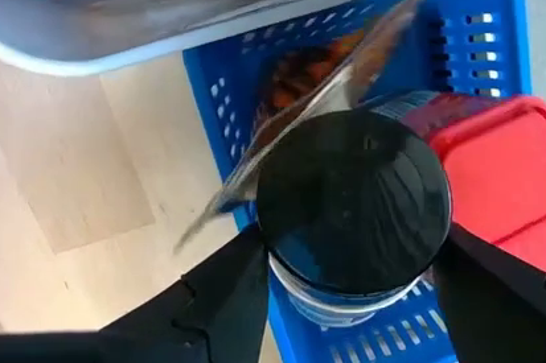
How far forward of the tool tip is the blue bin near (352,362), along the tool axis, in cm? Roughly 5 centimetres.
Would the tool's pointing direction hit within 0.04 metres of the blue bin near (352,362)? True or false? False.
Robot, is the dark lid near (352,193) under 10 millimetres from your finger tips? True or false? False.
